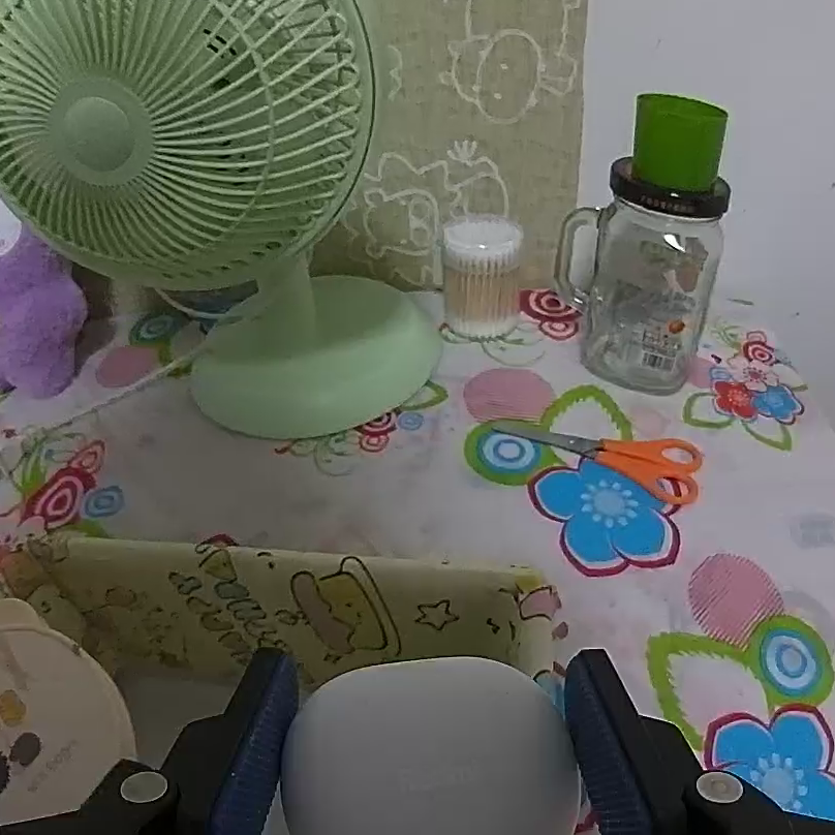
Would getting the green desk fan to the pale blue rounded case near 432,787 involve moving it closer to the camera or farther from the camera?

closer

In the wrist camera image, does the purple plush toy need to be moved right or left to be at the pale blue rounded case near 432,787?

right

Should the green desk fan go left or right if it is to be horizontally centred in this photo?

right

